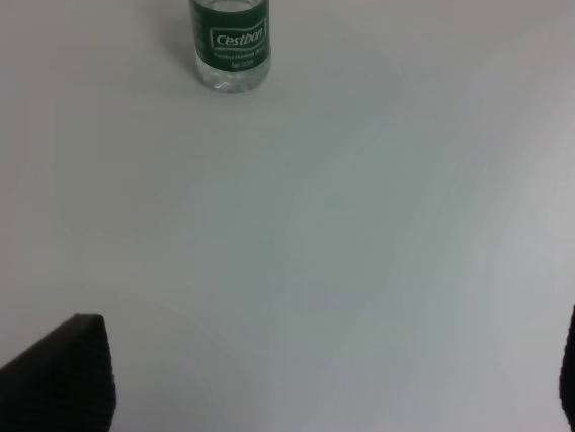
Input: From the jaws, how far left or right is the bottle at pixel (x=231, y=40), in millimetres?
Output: It comes to 65 mm to the left.
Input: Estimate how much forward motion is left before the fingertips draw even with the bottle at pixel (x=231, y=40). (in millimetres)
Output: Still 330 mm.
